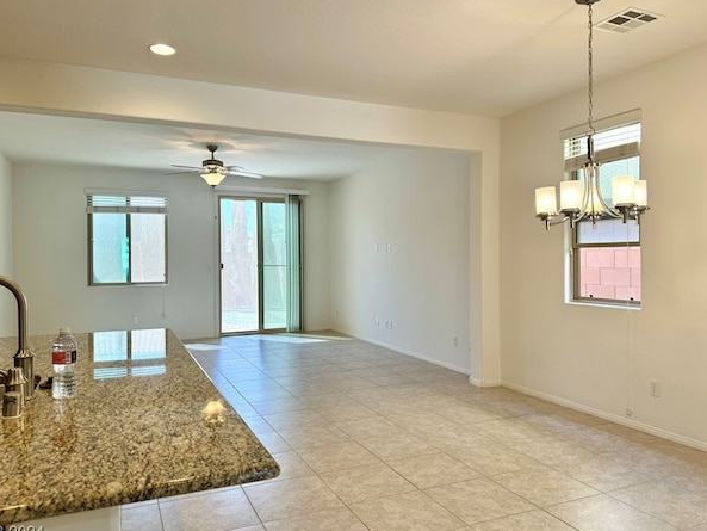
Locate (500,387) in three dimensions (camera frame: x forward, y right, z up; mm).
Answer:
(5062, 1435, -1190)

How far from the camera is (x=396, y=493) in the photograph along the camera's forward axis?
2.81 metres

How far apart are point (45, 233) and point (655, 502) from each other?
301 inches

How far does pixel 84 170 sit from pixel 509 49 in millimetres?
6386

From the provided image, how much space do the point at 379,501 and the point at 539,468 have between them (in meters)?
1.07

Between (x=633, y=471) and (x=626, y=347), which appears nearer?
(x=633, y=471)

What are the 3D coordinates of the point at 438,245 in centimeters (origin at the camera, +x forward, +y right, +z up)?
(614, 101, 24)

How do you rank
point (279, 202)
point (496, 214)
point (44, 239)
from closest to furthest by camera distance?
point (496, 214) < point (44, 239) < point (279, 202)

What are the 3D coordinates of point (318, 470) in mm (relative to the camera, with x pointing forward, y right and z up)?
(3102, -208, -1231)

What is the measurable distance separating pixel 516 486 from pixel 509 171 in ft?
9.81

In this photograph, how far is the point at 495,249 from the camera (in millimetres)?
5058

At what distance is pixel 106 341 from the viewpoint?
98.5 inches

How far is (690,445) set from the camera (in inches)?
134

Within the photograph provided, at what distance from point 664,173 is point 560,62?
1044 millimetres

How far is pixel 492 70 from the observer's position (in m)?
3.71

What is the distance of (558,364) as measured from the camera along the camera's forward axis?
445 centimetres

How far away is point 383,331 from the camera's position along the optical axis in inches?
291

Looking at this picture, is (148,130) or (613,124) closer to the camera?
(613,124)

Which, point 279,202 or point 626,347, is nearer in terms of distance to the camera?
point 626,347

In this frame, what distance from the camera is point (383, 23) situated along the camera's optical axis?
2907mm

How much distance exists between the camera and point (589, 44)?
3.09 metres

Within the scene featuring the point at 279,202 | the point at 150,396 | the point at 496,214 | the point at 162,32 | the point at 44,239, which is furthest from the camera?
the point at 279,202

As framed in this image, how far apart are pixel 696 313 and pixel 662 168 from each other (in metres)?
1.00
